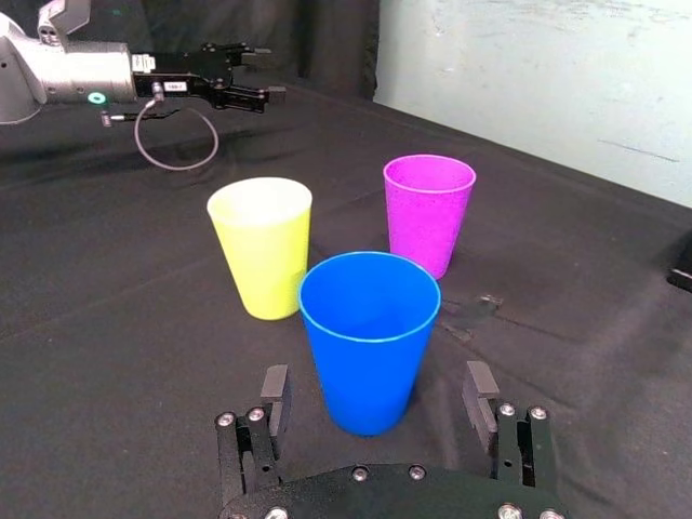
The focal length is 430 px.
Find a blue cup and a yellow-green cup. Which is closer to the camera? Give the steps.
Blue cup: pixel (369, 303), depth ≈ 23.2 cm
Yellow-green cup: pixel (263, 205), depth ≈ 28.9 cm
Compare the depths: 23.2 < 28.9
Answer: blue cup
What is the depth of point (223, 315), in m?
0.299
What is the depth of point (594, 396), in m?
0.243
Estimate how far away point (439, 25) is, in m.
0.883
